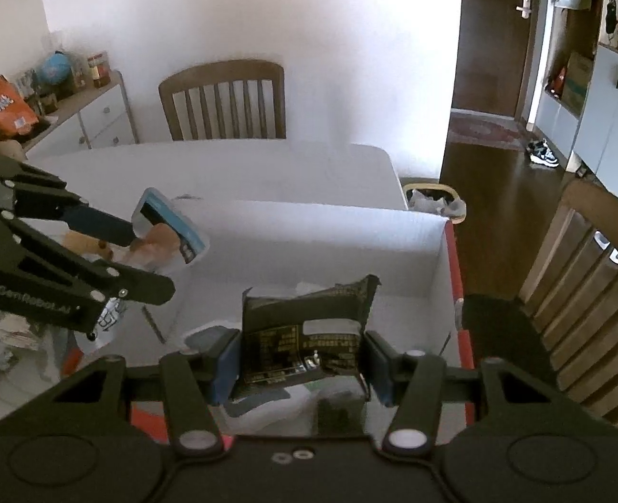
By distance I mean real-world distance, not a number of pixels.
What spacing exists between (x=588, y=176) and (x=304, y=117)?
1968 millimetres

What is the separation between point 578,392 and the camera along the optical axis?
51.4cm

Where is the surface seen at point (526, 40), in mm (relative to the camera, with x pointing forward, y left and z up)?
(2096, -1767, 1704)

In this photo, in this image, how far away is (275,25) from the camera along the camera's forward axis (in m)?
1.035

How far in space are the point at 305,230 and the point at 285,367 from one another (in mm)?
223

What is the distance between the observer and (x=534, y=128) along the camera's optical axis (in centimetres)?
239.1

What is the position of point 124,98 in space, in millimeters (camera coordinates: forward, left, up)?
(1227, 760, 635)

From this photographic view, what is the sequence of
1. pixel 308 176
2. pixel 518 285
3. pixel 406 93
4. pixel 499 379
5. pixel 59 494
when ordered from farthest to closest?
pixel 518 285
pixel 406 93
pixel 308 176
pixel 499 379
pixel 59 494

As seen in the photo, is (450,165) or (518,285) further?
(450,165)

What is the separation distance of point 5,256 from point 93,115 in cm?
126.7

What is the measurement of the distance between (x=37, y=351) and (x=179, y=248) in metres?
0.305

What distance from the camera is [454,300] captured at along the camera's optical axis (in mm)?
244

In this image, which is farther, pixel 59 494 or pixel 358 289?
pixel 358 289

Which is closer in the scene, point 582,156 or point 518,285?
point 518,285

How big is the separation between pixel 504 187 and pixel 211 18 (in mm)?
1791

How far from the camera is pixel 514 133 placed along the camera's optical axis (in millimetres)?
2385

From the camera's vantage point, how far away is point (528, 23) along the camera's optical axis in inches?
78.15

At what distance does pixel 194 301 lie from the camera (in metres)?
0.375

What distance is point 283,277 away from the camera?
0.387 metres

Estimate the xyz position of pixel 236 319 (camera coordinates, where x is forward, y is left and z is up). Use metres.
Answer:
(0.357, 0.075, -0.070)

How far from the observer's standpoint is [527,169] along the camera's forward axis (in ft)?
6.651

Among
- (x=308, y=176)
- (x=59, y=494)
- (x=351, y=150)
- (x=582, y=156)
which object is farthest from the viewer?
(x=582, y=156)

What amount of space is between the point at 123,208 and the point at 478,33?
111.09 inches
